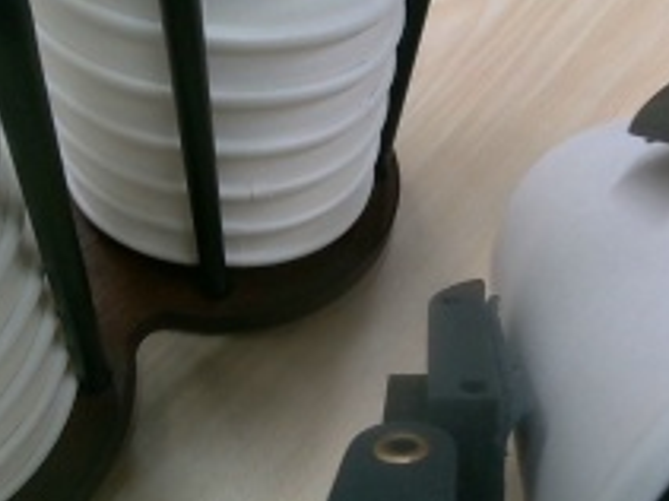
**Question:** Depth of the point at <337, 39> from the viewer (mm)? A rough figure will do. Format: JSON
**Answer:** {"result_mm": 140}

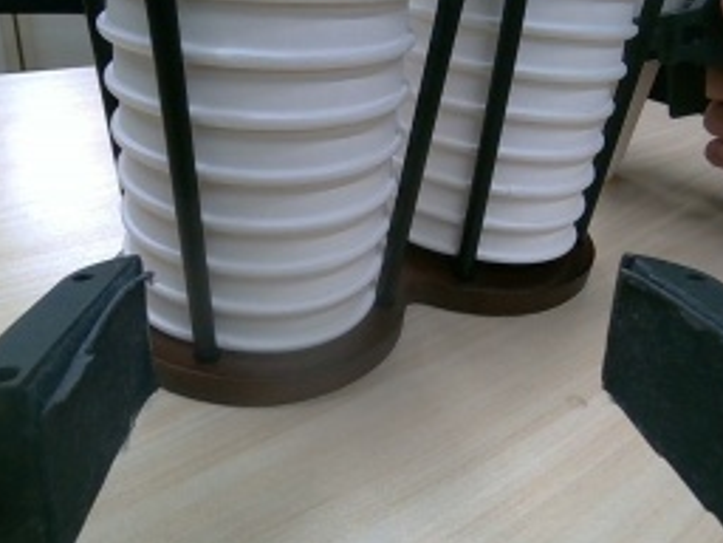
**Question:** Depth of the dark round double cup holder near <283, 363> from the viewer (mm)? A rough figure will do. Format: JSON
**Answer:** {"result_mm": 185}

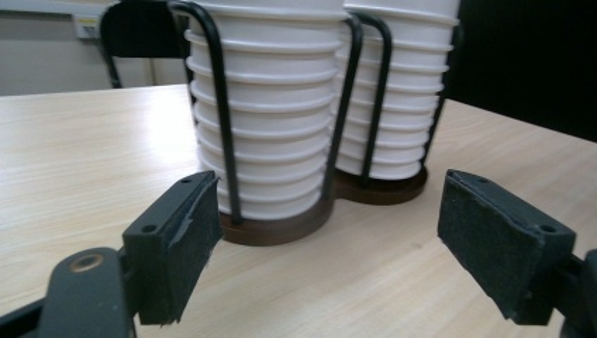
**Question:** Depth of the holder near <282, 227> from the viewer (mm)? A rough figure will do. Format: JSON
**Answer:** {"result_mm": 191}

